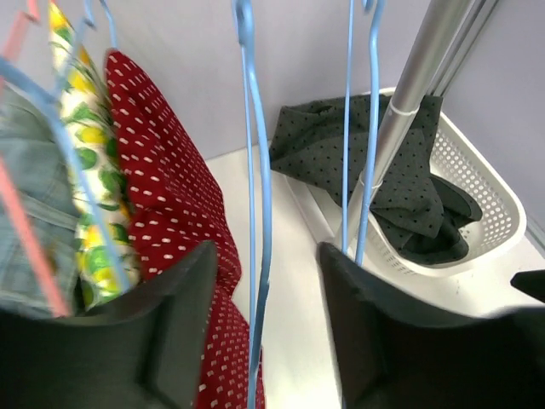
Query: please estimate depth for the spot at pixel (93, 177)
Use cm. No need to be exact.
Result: 24 centimetres
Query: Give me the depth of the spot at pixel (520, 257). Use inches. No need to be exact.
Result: 22 inches
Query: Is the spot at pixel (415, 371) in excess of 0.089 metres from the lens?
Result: nope
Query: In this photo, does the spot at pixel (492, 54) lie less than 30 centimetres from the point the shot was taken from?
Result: nope
